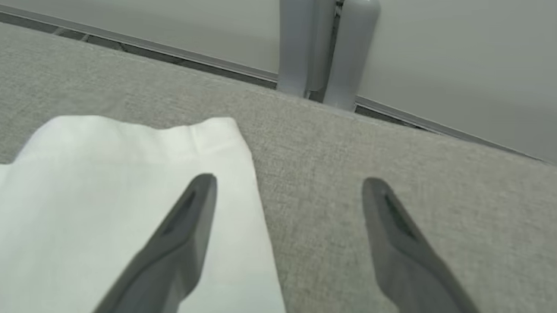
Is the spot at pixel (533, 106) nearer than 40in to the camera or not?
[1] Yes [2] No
[1]
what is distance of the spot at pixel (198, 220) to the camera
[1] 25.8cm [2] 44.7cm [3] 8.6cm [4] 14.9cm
[3]
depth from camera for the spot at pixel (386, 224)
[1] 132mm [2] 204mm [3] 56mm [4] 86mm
[4]
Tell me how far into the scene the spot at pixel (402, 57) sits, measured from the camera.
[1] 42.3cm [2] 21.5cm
[1]
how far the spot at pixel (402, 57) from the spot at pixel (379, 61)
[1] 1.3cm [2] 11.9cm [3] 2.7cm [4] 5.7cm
[3]
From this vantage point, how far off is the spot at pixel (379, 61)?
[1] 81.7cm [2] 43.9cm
[2]
